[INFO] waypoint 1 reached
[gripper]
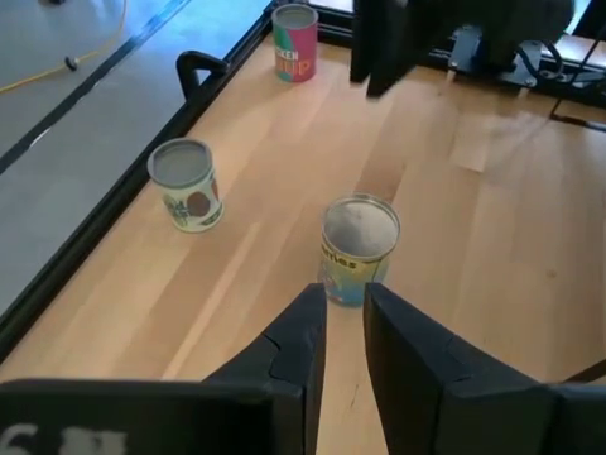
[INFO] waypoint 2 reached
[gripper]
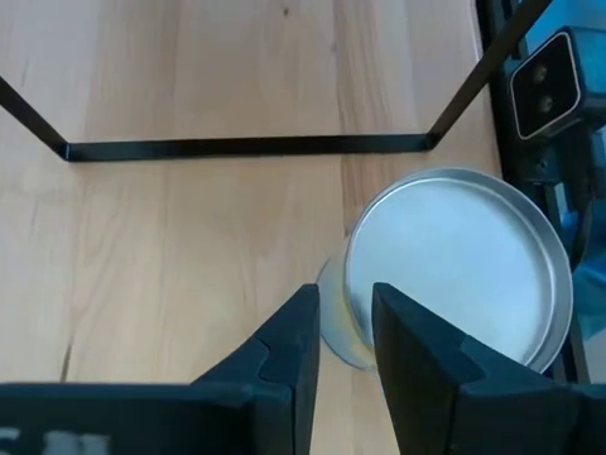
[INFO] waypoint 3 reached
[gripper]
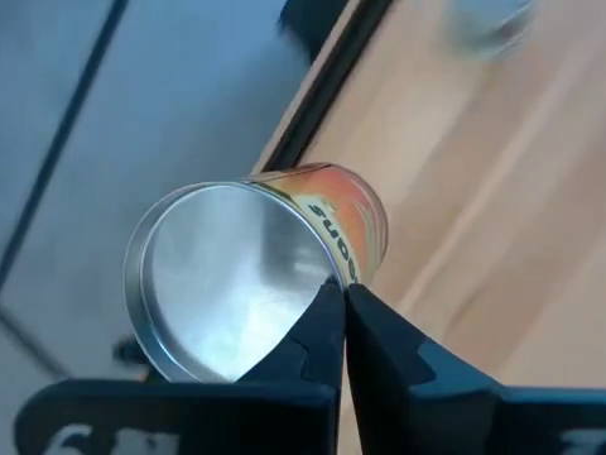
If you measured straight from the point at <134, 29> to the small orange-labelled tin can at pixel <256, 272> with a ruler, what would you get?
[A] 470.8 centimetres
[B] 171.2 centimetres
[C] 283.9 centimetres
B
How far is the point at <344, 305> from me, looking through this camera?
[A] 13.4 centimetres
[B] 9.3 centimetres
B
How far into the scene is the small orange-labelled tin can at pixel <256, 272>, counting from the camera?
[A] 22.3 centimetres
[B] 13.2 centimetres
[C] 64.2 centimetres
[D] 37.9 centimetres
B
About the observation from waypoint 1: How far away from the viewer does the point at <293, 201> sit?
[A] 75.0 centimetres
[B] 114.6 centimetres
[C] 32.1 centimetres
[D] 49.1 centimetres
D
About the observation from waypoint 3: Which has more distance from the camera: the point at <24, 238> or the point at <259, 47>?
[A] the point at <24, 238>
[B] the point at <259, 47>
A
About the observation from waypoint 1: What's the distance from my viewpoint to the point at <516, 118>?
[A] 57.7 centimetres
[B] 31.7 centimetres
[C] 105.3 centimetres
A
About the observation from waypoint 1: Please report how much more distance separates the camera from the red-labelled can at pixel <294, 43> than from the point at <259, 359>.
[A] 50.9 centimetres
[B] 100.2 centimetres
A
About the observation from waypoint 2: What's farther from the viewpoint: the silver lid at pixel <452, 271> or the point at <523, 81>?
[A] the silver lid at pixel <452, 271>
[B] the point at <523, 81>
B
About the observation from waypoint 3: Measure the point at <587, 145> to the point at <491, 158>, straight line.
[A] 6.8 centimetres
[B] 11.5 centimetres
A
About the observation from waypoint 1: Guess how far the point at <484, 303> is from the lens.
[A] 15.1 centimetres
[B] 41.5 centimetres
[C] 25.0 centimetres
B
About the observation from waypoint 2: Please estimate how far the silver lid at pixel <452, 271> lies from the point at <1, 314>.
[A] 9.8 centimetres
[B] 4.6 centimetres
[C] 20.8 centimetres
C
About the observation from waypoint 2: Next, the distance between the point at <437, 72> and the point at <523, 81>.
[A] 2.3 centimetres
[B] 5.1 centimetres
B
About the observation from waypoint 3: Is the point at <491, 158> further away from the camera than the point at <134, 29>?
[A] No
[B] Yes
A
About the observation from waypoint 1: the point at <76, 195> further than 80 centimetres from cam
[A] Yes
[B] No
A
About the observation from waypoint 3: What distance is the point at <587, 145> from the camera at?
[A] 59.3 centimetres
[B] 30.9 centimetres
B
